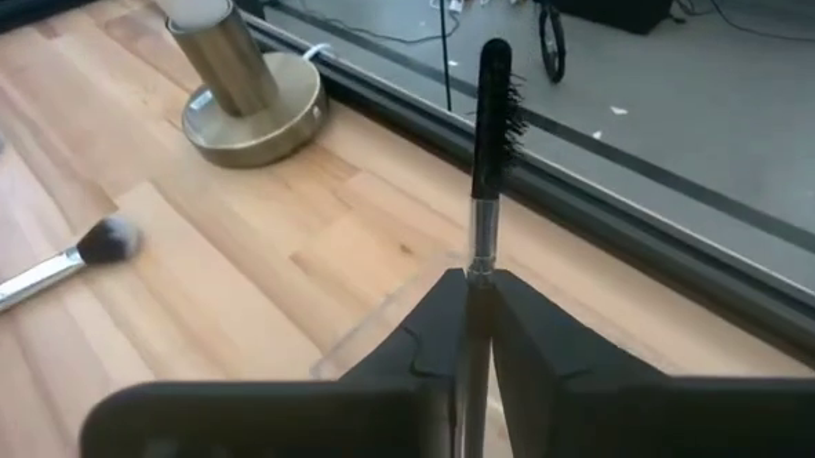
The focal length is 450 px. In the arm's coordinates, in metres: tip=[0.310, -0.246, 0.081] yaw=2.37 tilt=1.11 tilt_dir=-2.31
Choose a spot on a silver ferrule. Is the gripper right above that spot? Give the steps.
Silver ferrule: pixel (32, 280)
Where the gripper would land: (478, 421)
Error right in the image ≈ -0.227 m
Error up in the image ≈ 0.070 m
Image right, in the arm's axes = (cos(yaw), sin(yaw)) = (cos(2.37), sin(2.37)) = (-0.717, 0.697)
Image up, in the arm's axes = (-sin(yaw), cos(yaw)) = (-0.697, -0.717)
Move = error right × image right + error up × image up = -0.227 × (-0.717, 0.697) + 0.070 × (-0.697, -0.717) = (0.114, -0.208) m
Target = tip + move = (0.310, -0.246) + (0.114, -0.208) = (0.424, -0.454) m
Distance to move = √(0.114² + (-0.208)²) = 0.237 m
Lined up (within 0.02 m)? 0.237 ≥ 0.02, so no
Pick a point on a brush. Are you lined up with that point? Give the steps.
Brush: pixel (108, 243)
Where the gripper would land: (478, 421)
Error right in the image ≈ -0.195 m
Error up in the image ≈ 0.090 m
Image right, in the arm's axes = (cos(yaw), sin(yaw)) = (cos(2.37), sin(2.37)) = (-0.717, 0.697)
Image up, in the arm's axes = (-sin(yaw), cos(yaw)) = (-0.697, -0.717)
Move = error right × image right + error up × image up = -0.195 × (-0.717, 0.697) + 0.090 × (-0.697, -0.717) = (0.077, -0.200) m
Target = tip + move = (0.310, -0.246) + (0.077, -0.200) = (0.387, -0.446) m
Distance to move = √(0.077² + (-0.200)²) = 0.214 m
Lined up (within 0.02 m)? 0.214 ≥ 0.02, so no
